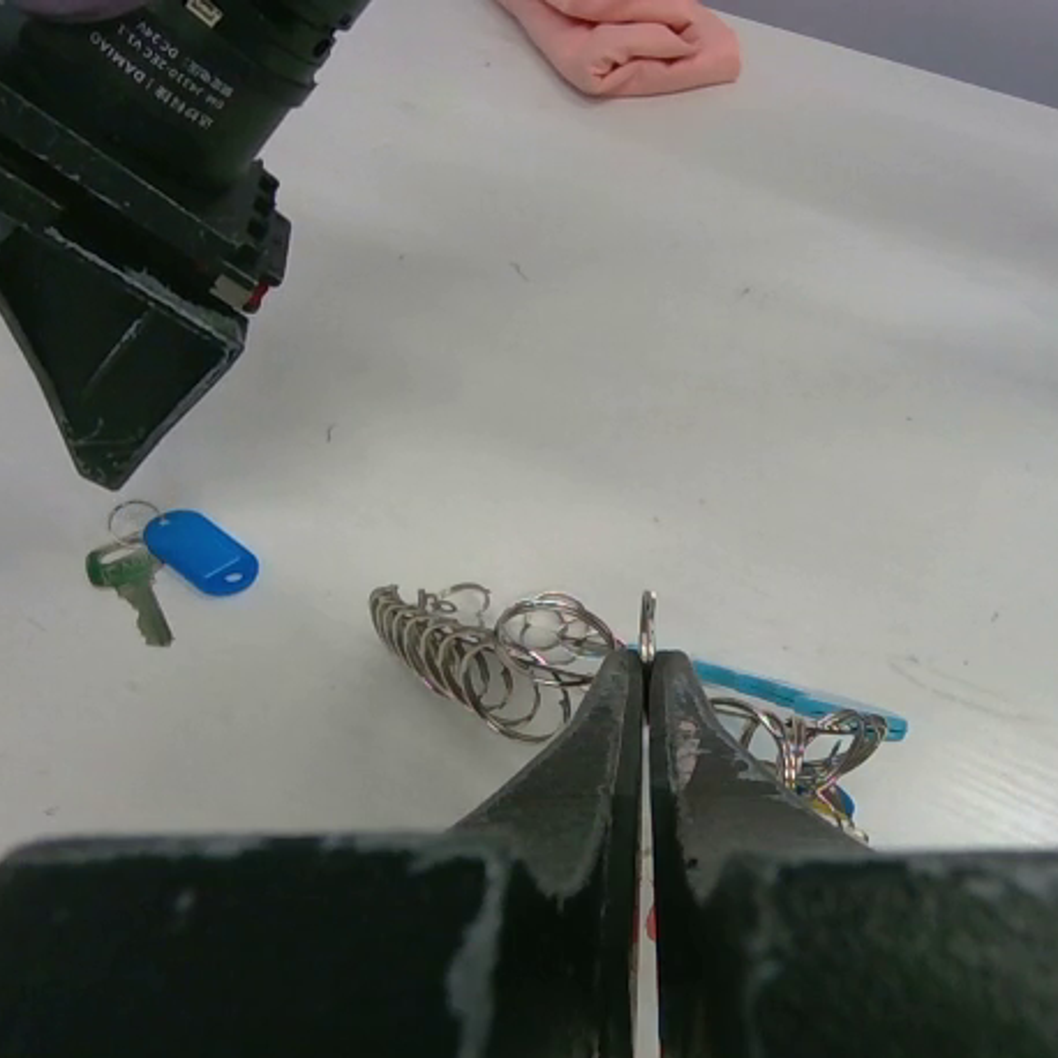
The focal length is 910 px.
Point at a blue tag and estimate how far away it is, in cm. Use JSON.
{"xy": [181, 541], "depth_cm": 31.5}
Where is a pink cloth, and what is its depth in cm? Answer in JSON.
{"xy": [617, 47], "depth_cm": 54.6}
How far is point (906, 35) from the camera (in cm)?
66.9
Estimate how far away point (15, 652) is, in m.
0.288
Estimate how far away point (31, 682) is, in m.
0.282
